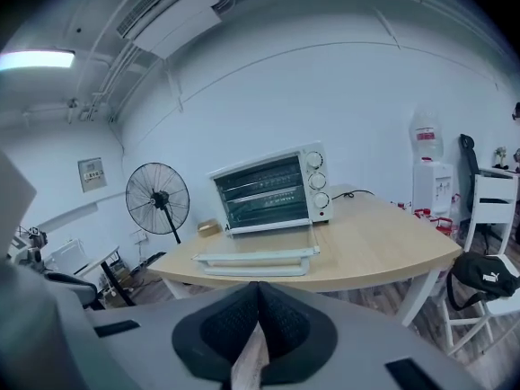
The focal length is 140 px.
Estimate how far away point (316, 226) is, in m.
0.461
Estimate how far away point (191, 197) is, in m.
1.634
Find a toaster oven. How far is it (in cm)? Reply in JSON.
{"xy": [278, 190], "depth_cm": 47.6}
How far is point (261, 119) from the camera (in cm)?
112.1
